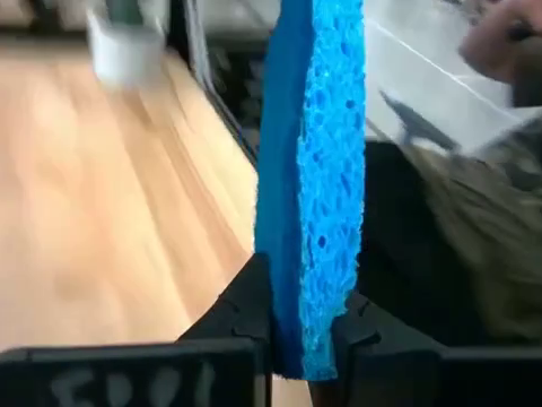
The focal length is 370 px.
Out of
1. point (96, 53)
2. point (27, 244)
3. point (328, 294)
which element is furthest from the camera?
point (96, 53)

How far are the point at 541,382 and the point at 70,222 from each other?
38.4cm

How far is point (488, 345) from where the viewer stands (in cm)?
59.0

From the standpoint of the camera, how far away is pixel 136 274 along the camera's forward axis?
0.325m

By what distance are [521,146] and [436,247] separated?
236 mm

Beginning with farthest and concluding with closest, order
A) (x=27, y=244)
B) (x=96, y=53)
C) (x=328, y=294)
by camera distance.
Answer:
1. (x=96, y=53)
2. (x=27, y=244)
3. (x=328, y=294)

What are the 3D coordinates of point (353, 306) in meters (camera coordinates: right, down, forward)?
(0.016, 0.020, 0.072)

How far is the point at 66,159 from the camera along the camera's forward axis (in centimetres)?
41.5

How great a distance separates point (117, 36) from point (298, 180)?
547 mm

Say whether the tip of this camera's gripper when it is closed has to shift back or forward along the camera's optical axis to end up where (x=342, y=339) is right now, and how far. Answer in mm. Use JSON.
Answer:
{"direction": "back", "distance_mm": 46}

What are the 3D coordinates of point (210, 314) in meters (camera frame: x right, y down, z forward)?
(-0.011, 0.021, 0.068)

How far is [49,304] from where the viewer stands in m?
0.279

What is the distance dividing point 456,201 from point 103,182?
0.602 m

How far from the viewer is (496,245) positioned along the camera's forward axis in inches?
25.20

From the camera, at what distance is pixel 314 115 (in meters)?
0.078

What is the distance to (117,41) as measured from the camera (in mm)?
522

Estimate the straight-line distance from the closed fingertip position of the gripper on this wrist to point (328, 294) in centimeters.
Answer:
3.8

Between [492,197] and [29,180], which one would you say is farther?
[492,197]

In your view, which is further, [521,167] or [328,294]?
[521,167]

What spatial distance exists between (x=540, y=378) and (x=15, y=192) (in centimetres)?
43.0

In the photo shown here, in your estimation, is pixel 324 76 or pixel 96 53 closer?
pixel 324 76

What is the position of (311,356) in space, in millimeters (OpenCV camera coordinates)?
(7, 29, 69)

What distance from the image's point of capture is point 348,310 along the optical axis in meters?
0.071

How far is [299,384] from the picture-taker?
0.287 m

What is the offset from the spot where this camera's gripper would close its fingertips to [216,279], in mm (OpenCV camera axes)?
(-57, 52, 236)

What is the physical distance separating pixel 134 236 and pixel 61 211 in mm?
78

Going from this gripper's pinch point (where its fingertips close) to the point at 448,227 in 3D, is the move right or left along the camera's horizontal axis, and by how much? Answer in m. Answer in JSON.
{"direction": "right", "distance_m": 0.321}
